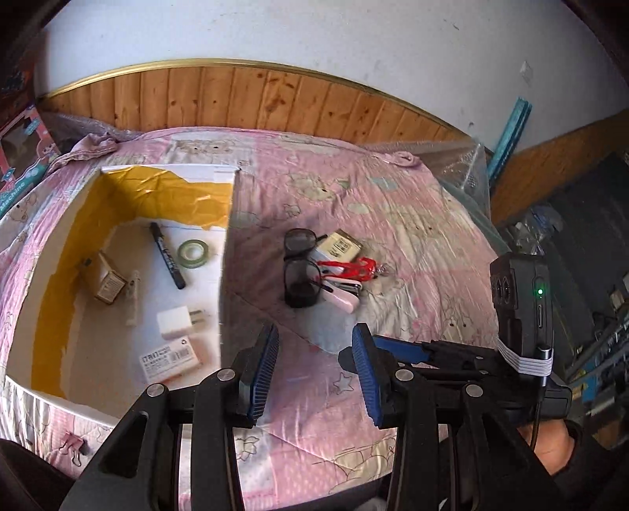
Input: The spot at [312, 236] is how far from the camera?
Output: Roughly 39.2 centimetres from the viewpoint.
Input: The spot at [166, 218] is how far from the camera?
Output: Roughly 32.9 centimetres from the viewpoint.
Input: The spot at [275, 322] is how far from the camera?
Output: Roughly 30.1 centimetres from the viewpoint.
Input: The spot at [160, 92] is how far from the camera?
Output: Roughly 43.1 centimetres from the viewpoint.
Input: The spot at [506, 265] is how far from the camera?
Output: Roughly 13.2 centimetres from the viewpoint.
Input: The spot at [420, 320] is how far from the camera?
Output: Roughly 36.8 centimetres from the viewpoint.
